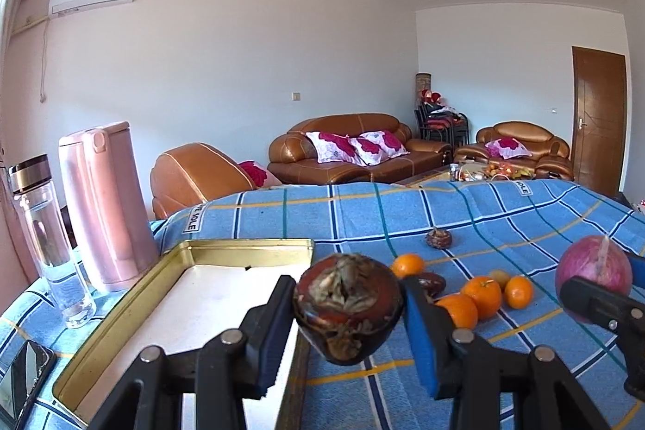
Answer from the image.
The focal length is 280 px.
How far should the jaws open to grab the dark brown fruit located at (349,300) in m? Just the number.
=> 0.041
From the camera, how far is the dark brown fruit located at (349,300) in m? Just the number.
=> 0.097
